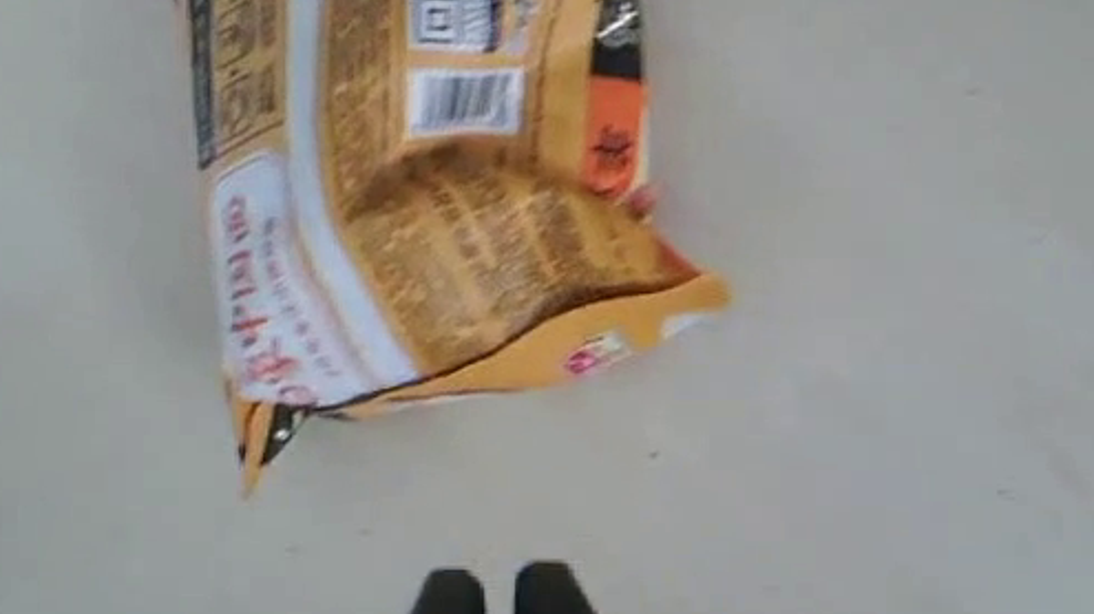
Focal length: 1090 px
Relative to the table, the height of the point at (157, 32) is 0 millimeters.
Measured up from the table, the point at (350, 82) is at 62 millimeters.
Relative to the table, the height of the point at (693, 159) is 0 millimeters.
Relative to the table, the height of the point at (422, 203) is 55 millimeters.
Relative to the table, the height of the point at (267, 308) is 53 millimeters.
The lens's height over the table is 288 millimeters.
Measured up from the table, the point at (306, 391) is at 42 millimeters.
